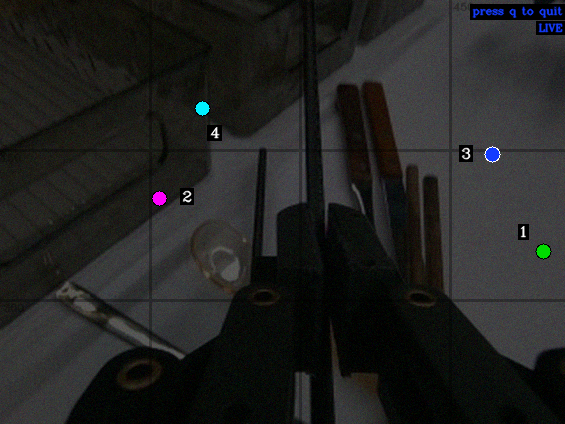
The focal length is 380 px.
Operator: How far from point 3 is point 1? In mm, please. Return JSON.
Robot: {"answer_mm": 81}
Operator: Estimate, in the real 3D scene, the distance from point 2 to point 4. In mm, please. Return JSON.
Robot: {"answer_mm": 51}
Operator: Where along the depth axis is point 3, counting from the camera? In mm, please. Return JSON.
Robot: {"answer_mm": 270}
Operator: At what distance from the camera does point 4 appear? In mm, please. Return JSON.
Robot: {"answer_mm": 185}
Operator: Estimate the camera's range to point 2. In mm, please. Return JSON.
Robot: {"answer_mm": 198}
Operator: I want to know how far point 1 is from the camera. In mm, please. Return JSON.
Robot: {"answer_mm": 220}
